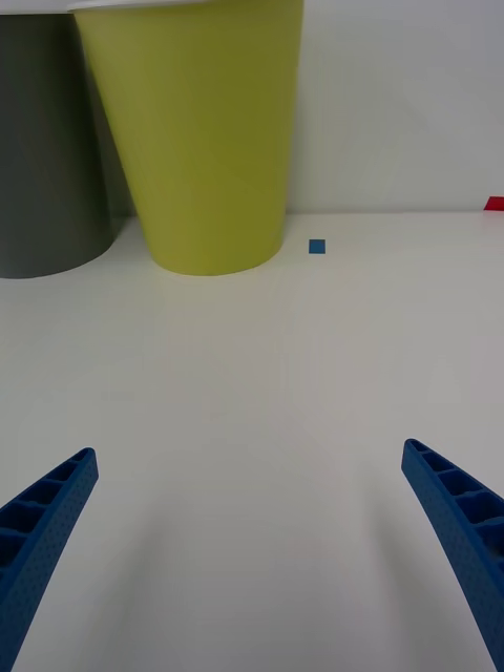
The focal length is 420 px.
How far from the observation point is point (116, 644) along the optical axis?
177mm

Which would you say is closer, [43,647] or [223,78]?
[43,647]

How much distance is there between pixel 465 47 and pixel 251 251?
0.31 metres

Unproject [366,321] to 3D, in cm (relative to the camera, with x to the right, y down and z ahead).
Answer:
(10.4, -1.5, 35.9)

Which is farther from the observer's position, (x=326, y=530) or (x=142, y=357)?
(x=142, y=357)

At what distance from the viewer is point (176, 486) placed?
0.24 m

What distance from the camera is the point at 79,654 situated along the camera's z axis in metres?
0.17

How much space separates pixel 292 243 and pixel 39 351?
299 mm

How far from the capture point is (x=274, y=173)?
15.59 inches

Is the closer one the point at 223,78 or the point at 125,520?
the point at 125,520

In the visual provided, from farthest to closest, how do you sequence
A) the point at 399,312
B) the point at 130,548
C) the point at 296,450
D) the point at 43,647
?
the point at 399,312
the point at 296,450
the point at 130,548
the point at 43,647

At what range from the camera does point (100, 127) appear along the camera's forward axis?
19.43 inches

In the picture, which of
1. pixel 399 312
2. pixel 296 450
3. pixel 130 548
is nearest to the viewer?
pixel 130 548

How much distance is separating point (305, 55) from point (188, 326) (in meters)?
0.33

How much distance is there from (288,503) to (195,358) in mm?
142

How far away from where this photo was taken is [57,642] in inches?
7.03

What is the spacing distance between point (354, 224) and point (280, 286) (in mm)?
180

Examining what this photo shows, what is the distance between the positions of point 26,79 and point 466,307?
0.43 meters

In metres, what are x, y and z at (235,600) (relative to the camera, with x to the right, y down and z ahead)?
(-0.006, 0.121, 0.189)

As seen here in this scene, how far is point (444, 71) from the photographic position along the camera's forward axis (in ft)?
1.47

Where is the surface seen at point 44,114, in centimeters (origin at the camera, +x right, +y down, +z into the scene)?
(-18.4, -20.3, 36.9)

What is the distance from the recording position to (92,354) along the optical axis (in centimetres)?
33.9

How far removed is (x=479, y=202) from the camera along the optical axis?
53.6 centimetres
